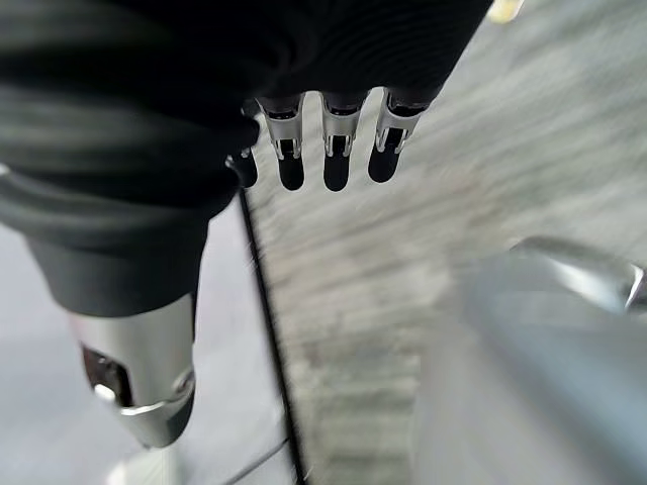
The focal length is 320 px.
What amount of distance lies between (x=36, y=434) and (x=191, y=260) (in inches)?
18.34

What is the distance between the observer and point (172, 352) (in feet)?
0.260

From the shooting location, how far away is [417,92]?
10.4cm

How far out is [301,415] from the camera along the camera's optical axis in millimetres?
747

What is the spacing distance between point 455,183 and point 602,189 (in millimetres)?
220

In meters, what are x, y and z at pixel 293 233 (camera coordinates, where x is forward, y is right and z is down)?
(0.842, -0.037, -0.064)

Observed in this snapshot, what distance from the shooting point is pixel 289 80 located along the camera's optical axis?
8.8 centimetres

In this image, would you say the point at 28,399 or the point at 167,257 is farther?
the point at 28,399

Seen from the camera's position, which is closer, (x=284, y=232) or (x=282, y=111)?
(x=282, y=111)

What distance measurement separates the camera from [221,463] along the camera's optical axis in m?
0.585

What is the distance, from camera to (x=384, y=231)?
703mm

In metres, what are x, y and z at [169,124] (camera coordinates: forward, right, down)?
(0.052, -0.022, -0.022)

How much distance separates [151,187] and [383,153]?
13.2cm

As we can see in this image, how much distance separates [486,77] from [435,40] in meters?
0.707

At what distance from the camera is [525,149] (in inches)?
22.72

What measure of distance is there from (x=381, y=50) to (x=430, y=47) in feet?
0.042

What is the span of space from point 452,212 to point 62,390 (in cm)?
68.5

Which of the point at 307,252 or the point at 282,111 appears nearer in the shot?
the point at 282,111

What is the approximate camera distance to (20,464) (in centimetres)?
35.2

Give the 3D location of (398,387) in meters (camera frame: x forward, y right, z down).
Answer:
(0.638, 0.181, 0.257)

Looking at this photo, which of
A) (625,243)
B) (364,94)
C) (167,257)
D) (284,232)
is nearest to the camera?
(167,257)

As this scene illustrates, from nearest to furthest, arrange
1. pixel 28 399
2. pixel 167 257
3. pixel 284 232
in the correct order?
pixel 167 257, pixel 28 399, pixel 284 232

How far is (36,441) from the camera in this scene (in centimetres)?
37.1
